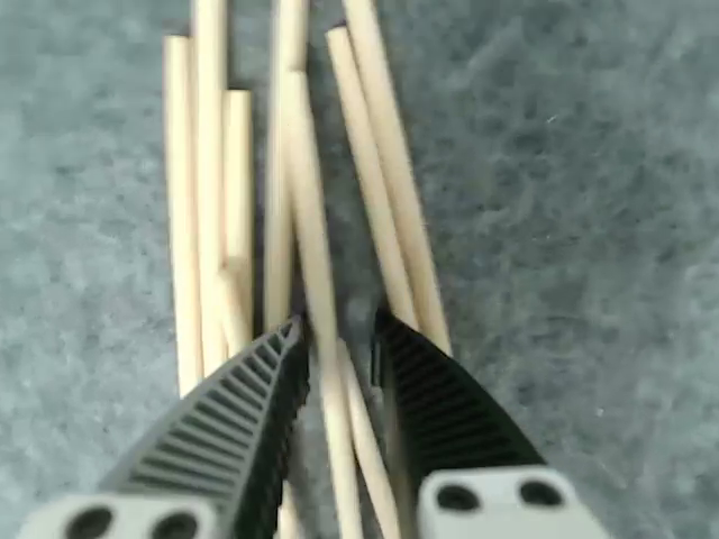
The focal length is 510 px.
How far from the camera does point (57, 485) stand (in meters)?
0.132

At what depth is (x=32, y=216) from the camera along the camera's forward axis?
114 millimetres

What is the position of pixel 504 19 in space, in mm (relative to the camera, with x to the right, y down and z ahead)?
(30, -52, 103)

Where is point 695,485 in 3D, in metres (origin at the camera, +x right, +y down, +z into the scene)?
(0.089, 0.055, 0.132)

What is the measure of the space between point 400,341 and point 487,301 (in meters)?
0.024

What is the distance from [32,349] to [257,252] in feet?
0.199

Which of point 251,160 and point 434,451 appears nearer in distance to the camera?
point 434,451

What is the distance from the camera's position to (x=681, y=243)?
11.5 centimetres

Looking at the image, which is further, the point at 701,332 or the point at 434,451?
the point at 701,332

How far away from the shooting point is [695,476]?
5.16 inches

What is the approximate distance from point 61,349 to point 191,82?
71 millimetres

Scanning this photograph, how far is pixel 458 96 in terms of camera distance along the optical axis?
0.352 ft

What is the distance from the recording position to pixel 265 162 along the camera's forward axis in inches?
4.41

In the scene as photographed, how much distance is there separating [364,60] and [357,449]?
0.298ft

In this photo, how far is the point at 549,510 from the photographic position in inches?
2.81

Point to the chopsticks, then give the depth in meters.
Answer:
[298,168], 0.109 meters

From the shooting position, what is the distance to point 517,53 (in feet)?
0.345
